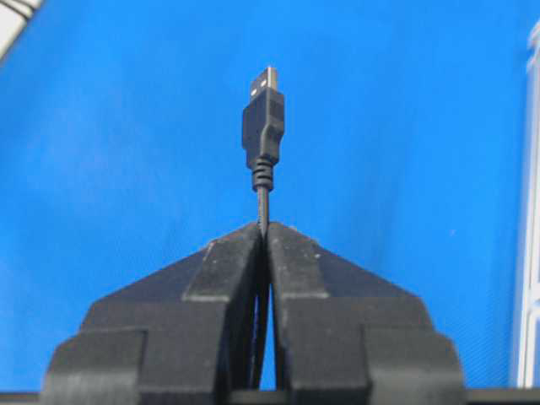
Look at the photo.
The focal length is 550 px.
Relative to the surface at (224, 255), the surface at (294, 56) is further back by 6.0 in.
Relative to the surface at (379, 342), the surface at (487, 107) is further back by 7.4 in.
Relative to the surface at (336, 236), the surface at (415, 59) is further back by 1.7 in.
